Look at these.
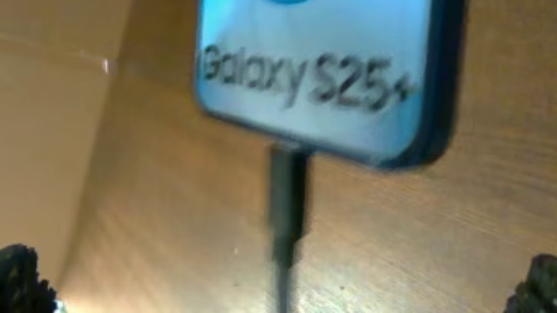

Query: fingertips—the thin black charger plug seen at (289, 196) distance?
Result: 0.9in
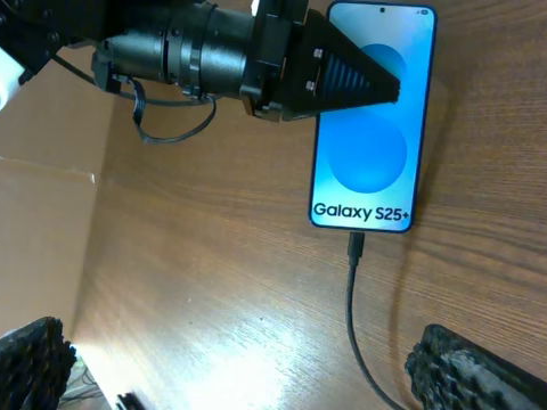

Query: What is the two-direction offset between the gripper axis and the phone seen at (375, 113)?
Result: right by 3.6in, up by 0.9in
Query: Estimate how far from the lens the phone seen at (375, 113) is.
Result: 10.2in
